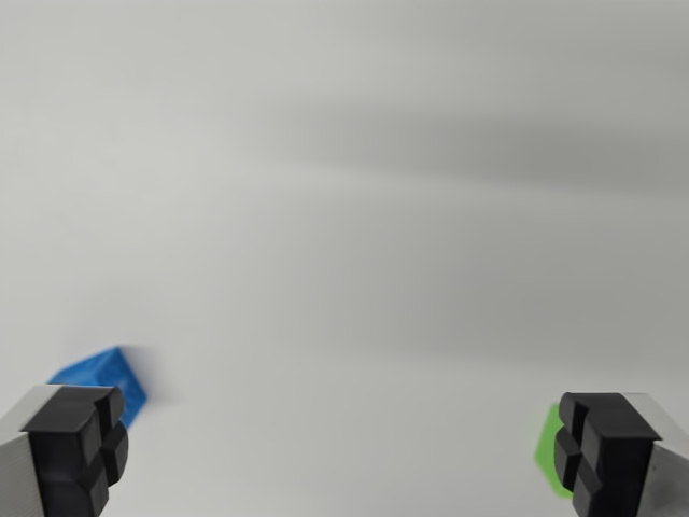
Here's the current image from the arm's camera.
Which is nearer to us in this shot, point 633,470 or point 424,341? point 633,470
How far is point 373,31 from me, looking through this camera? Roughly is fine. 40 centimeters
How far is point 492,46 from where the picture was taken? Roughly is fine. 41 centimeters
